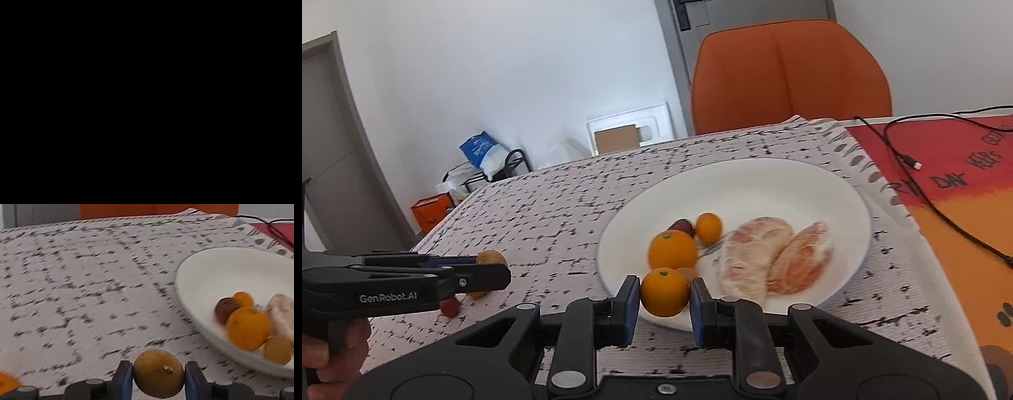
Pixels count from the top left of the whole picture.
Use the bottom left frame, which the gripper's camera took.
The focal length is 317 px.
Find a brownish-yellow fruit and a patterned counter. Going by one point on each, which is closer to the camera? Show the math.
Brownish-yellow fruit: pixel (158, 374), depth ≈ 12.8 cm
Patterned counter: pixel (16, 283), depth ≈ 30.4 cm
Depths: 12.8 < 30.4
Closer to the camera: brownish-yellow fruit
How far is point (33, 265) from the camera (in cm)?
33.8
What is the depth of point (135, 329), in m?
0.28
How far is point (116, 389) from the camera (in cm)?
10.2
